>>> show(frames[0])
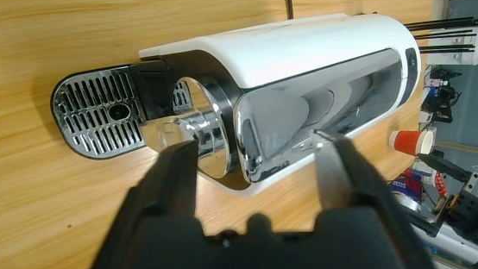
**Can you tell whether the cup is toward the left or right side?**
right

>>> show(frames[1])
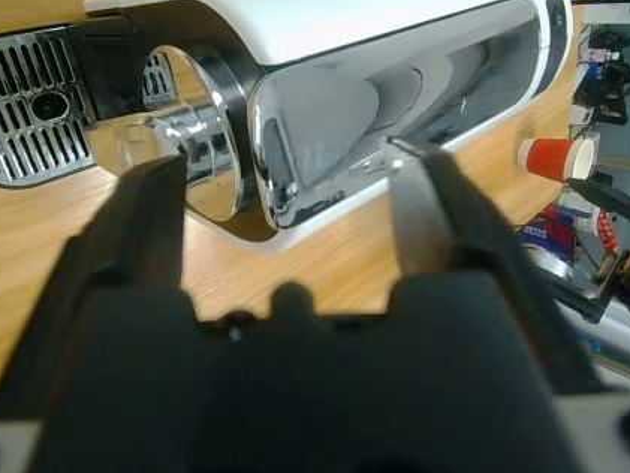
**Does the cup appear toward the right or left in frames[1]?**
right

